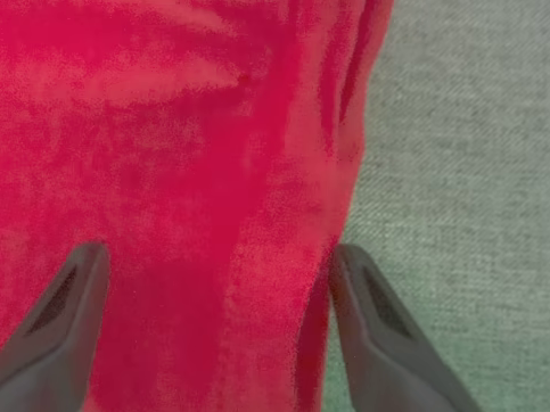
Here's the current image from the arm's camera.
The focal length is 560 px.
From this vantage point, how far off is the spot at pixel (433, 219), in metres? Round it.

I'd estimate 0.12m.

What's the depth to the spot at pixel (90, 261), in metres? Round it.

Its depth is about 0.09m.

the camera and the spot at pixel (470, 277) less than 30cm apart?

yes

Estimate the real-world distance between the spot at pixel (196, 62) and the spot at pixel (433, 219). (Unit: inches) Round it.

Around 2in.

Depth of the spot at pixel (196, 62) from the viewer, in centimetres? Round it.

It's 11cm away.

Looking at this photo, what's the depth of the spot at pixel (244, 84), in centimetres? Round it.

It's 11cm away.

